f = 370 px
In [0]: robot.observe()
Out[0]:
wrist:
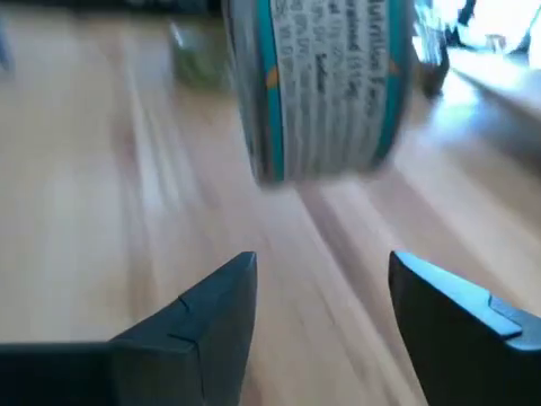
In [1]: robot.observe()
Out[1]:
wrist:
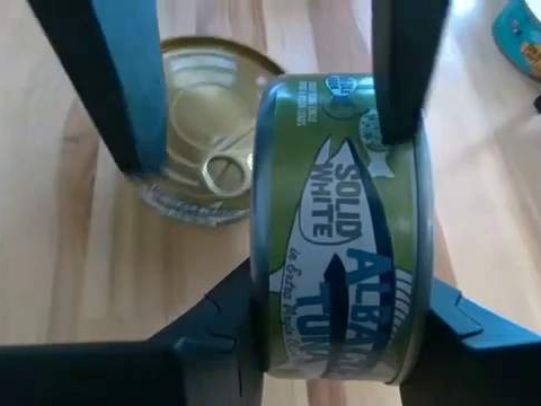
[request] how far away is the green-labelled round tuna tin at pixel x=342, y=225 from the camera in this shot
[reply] 6.6 centimeters
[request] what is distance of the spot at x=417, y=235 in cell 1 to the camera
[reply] 6.5 centimeters
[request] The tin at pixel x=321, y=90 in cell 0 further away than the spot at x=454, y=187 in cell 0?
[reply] No
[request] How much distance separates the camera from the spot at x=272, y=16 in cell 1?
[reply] 24.1 centimeters
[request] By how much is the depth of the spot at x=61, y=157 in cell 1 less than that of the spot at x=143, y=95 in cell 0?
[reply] 12.7 centimeters
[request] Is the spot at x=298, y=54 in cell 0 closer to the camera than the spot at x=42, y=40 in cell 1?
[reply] Yes
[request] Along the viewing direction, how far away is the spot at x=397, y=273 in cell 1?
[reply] 6.5 centimeters
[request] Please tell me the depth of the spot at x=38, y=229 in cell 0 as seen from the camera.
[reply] 17.8 centimeters
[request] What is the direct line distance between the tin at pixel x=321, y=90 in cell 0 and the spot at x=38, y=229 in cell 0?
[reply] 15.8 centimeters
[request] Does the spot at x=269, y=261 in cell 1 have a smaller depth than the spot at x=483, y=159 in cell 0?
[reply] Yes
